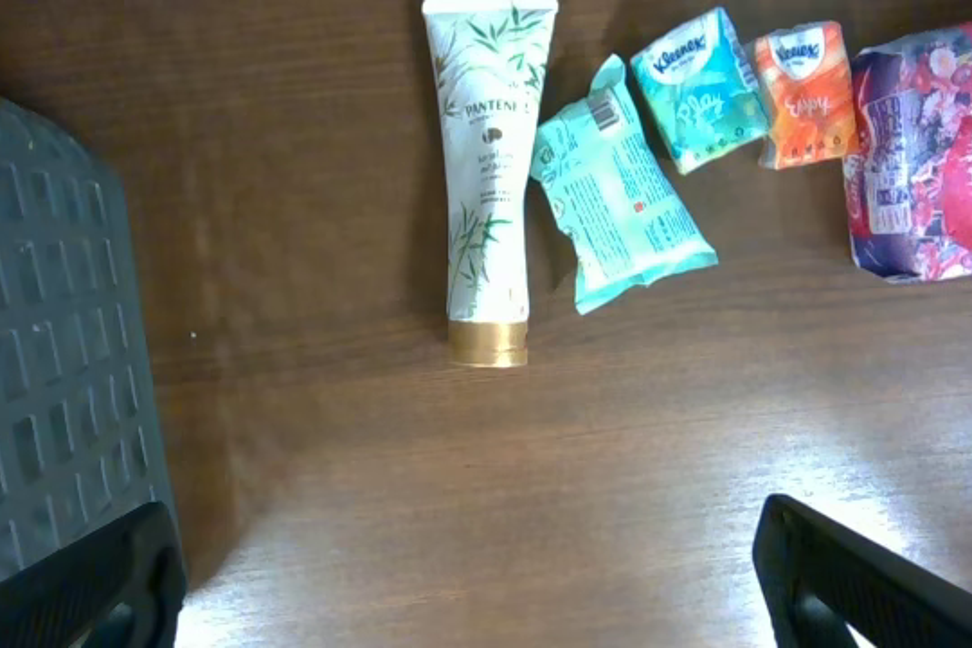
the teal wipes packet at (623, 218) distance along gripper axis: 25.0 cm.
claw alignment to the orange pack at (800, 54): Right by 18.6 cm; up by 6.5 cm.
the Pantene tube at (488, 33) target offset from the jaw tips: Right by 1.0 cm; up by 7.5 cm; forward by 29.7 cm.
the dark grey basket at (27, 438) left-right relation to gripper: Left.
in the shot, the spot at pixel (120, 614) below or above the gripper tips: Below.
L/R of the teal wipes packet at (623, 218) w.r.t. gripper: Right.
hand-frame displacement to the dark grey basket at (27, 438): Left by 18.5 cm; down by 7.7 cm; forward by 12.5 cm.
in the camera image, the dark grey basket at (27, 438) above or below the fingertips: Above.
